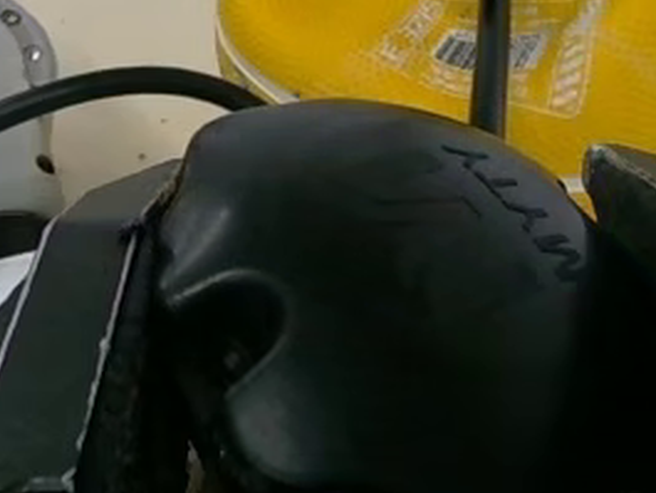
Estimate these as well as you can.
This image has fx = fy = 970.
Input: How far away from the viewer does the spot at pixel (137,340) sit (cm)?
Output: 7.0 centimetres
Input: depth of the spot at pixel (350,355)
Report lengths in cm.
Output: 6.9 centimetres
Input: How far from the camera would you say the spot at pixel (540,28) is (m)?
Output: 0.227 metres
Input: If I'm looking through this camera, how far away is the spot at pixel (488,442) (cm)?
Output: 6.7 centimetres
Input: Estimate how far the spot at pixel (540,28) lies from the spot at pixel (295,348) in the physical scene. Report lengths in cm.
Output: 17.6 centimetres
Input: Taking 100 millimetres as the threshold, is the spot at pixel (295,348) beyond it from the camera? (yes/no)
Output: no
